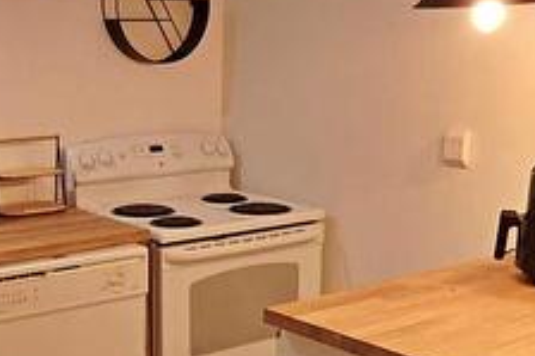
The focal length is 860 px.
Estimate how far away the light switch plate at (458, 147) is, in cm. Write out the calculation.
Opposite edges: (458, 130), (458, 169)
Physical span ≈ 12.3 cm
Apparent span = 169 − 130 = 39 px
Distance from the camera = focal length × physical span ÷ apparent span = 860 × 12.3 ÷ 39 = 271.2 cm
